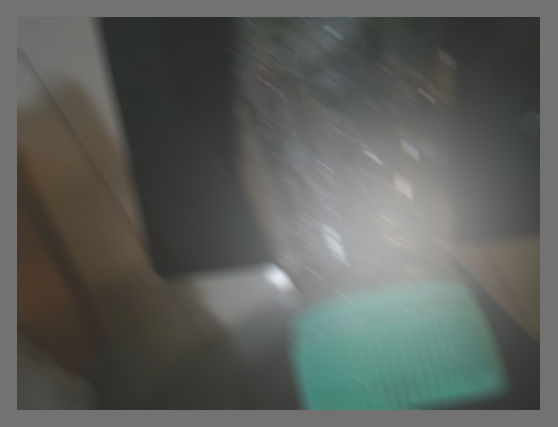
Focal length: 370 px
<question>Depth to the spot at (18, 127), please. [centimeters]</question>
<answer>82.8 centimeters.</answer>
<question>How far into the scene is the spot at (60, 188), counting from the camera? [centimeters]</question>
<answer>82.6 centimeters.</answer>
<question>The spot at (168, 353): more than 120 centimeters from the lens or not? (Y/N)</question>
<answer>N.</answer>
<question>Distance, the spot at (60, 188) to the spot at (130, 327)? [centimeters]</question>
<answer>35.4 centimeters.</answer>
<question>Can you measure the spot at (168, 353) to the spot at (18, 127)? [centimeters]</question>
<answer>61.6 centimeters.</answer>
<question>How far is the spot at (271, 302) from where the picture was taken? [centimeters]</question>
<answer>75.6 centimeters.</answer>
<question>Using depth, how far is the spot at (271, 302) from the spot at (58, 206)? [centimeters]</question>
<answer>53.1 centimeters.</answer>
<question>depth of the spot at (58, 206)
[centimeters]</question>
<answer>83.3 centimeters.</answer>
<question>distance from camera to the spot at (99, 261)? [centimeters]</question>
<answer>82.9 centimeters.</answer>
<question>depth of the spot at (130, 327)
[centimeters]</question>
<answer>83.7 centimeters.</answer>
